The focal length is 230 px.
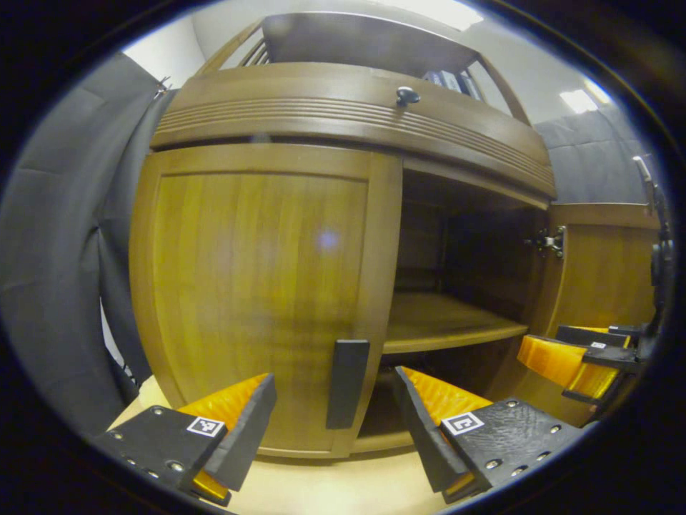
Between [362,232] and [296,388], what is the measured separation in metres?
0.209

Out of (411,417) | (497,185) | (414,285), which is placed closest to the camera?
(411,417)

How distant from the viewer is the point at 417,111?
0.216 meters

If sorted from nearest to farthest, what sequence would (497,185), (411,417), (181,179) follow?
(411,417)
(181,179)
(497,185)

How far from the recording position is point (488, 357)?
38.8 centimetres

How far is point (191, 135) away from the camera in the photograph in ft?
0.561

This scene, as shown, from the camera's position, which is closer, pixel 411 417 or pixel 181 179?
pixel 411 417

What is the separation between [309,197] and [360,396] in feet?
0.870

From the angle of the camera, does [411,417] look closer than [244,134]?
Yes

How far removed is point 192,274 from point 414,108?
12.91 inches

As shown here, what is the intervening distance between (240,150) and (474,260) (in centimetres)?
53.6

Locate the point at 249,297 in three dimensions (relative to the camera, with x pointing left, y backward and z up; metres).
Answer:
(0.089, -0.201, -0.044)

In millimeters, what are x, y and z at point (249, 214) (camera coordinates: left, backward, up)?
(86, -194, 46)

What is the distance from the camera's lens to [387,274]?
0.227 meters

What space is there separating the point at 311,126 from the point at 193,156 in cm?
12.7

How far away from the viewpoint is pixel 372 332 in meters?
0.230

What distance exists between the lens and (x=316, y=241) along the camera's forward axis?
0.210m

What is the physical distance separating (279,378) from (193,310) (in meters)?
0.125

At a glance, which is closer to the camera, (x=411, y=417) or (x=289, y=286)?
(x=411, y=417)

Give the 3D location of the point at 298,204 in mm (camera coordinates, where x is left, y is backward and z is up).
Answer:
(41, -203, 55)

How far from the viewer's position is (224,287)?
7.67 inches

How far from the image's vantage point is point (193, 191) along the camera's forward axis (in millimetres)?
180

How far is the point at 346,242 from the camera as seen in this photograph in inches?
8.50
